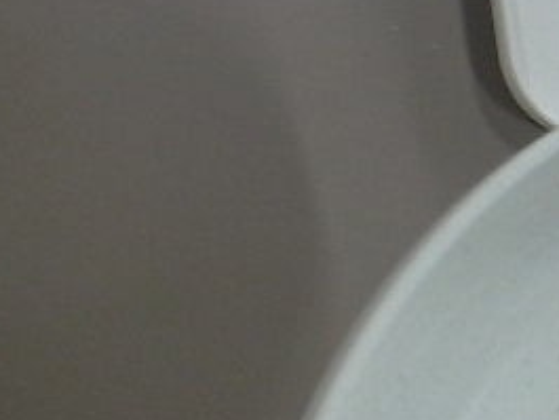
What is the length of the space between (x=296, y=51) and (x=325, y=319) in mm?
94

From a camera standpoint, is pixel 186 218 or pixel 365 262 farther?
pixel 365 262

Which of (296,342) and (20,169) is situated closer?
(20,169)

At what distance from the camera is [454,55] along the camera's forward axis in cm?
36.9

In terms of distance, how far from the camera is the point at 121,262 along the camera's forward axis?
318 mm

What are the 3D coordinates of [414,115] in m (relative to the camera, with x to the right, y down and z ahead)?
(0.048, -0.034, 0.361)

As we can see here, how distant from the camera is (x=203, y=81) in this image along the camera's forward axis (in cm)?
33.3

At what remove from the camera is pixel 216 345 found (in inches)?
12.88

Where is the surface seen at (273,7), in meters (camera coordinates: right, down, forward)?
(-0.002, -0.071, 0.345)

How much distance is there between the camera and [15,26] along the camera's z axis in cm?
31.2

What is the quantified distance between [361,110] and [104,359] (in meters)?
0.126

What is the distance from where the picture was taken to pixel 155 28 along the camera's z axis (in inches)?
12.94

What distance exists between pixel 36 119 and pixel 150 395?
0.097 metres

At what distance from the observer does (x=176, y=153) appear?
0.328 metres

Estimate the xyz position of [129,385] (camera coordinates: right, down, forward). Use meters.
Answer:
(-0.048, 0.057, 0.316)

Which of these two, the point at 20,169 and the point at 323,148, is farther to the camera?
the point at 323,148

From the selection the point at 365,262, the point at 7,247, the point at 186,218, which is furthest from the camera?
the point at 365,262

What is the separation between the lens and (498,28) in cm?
37.2

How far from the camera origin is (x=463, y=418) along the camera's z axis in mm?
199

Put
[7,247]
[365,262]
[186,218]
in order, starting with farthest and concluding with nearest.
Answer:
[365,262]
[186,218]
[7,247]

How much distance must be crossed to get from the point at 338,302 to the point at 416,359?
15.3 centimetres

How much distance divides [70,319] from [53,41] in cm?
9.1

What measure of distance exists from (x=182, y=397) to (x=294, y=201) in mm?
77
